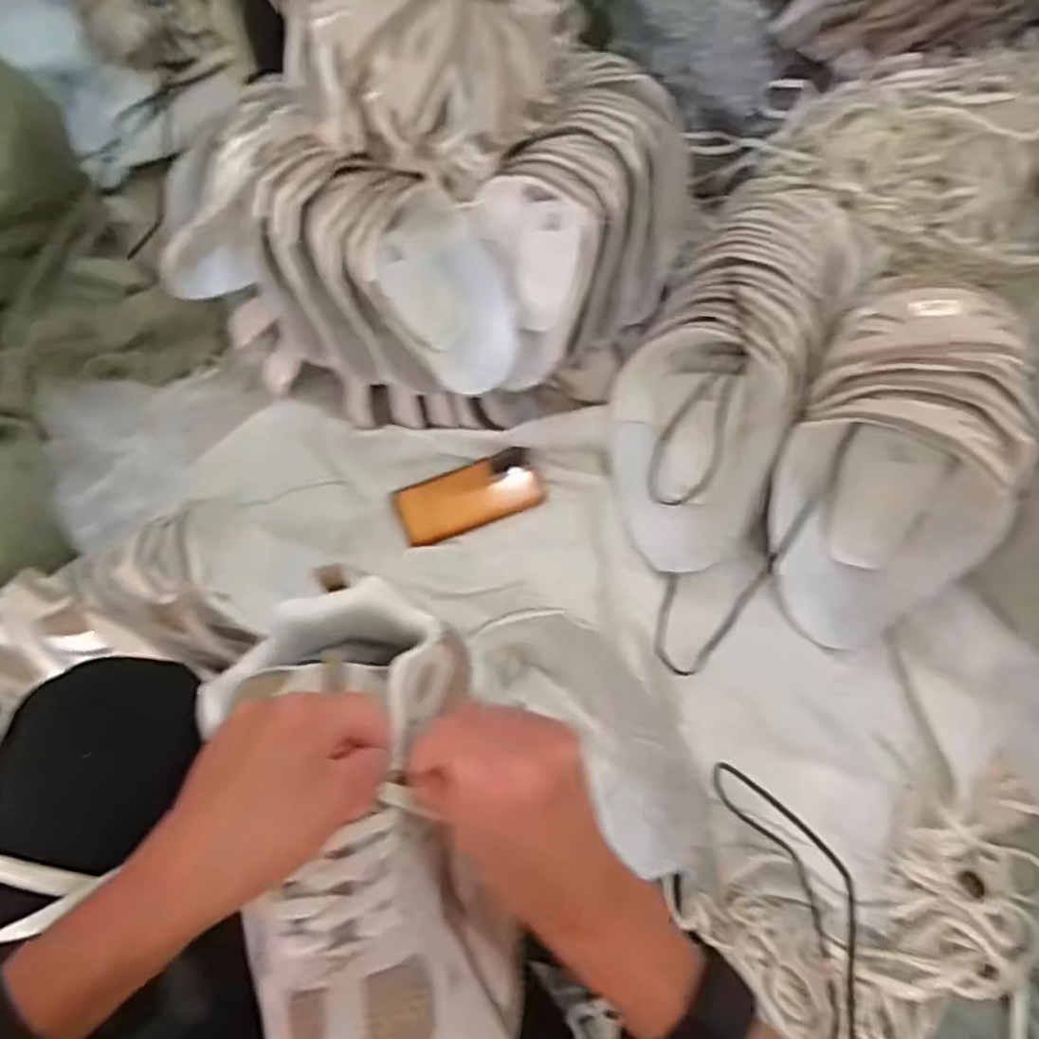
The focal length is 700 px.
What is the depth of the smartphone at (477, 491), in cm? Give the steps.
Opposite edges: (399, 523), (537, 473)
Real span across the line of sight ≈ 17.0 cm
Span in pixels = √((537 − 399)² + (523 − 473)²) = 147 px
Distance from the camera = focal length × real span ÷ span in pixels = 700 × 17.0 ÷ 147 = 81.0 cm
